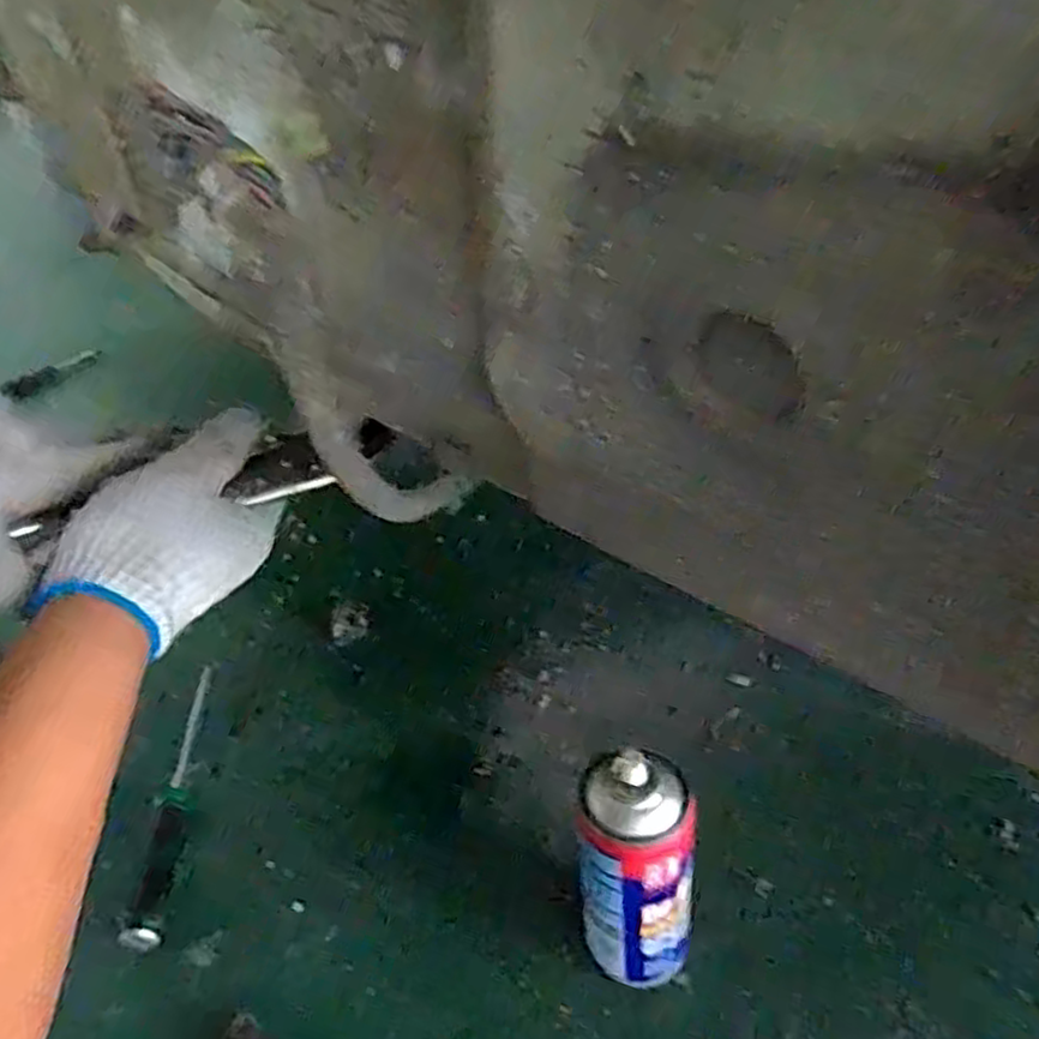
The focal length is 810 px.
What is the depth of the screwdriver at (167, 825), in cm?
62.2
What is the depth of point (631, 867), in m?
0.447
